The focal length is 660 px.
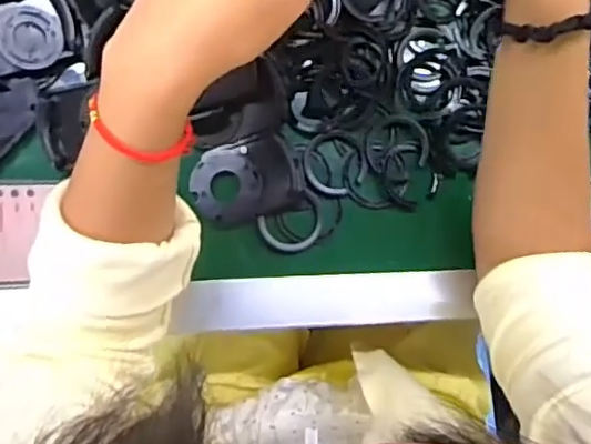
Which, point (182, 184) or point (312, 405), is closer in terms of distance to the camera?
point (182, 184)

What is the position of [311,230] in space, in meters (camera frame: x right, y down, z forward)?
(0.012, 0.006, 0.510)

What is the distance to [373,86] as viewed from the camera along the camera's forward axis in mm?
513

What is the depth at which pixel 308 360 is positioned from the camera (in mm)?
745

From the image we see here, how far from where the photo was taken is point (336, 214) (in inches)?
20.32

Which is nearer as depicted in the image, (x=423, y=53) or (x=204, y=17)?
(x=204, y=17)

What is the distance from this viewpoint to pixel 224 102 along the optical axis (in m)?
0.48

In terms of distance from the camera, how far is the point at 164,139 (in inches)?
12.96

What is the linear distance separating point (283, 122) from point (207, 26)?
21.0 centimetres

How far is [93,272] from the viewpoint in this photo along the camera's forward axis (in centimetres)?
37.0

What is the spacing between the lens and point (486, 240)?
47.0 centimetres

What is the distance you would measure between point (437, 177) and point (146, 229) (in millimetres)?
249

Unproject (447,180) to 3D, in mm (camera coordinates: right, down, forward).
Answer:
(121, -33, 523)

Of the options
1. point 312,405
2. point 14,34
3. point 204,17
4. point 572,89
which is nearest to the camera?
point 204,17

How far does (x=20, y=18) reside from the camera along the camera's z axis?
473 millimetres

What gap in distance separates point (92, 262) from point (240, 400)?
293 millimetres

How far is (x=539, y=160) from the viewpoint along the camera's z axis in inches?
16.20

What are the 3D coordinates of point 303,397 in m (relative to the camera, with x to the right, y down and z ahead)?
(0.007, 0.161, 0.607)

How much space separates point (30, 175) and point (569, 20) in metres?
0.38

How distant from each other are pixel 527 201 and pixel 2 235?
1.204 feet

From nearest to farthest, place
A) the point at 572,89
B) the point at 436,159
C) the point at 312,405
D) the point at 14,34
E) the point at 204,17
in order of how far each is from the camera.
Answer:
the point at 204,17 < the point at 572,89 < the point at 14,34 < the point at 436,159 < the point at 312,405

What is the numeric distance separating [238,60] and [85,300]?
161mm
